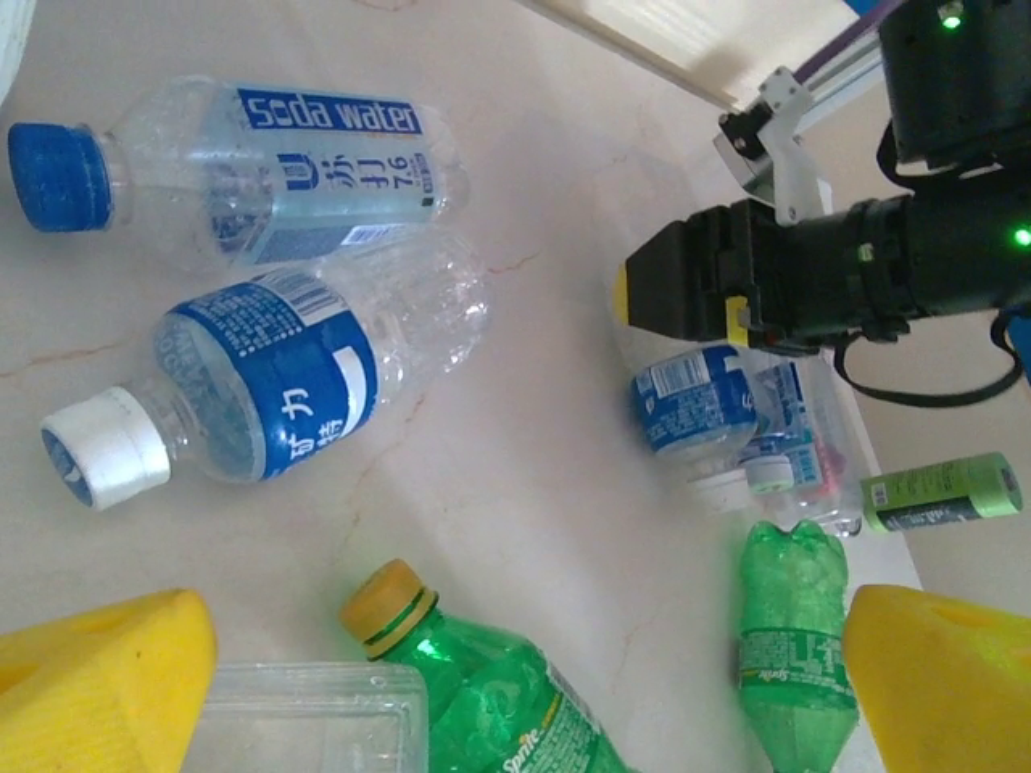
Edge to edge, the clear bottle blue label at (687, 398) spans 6 cm.
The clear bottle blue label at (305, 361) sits 19 cm from the camera.
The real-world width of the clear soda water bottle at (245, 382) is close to 6 cm.
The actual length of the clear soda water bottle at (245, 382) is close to 17 cm.
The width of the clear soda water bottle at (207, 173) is 6 cm.
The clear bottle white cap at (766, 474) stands 4 cm high.
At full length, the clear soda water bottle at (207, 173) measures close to 16 cm.
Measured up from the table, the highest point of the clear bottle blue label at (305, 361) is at 6 cm.
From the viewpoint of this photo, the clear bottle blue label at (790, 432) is 41 cm away.
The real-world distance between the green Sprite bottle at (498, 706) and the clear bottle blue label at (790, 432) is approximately 29 cm.
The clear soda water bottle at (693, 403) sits 34 cm from the camera.
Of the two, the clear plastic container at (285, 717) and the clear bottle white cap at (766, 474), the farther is the clear bottle white cap.
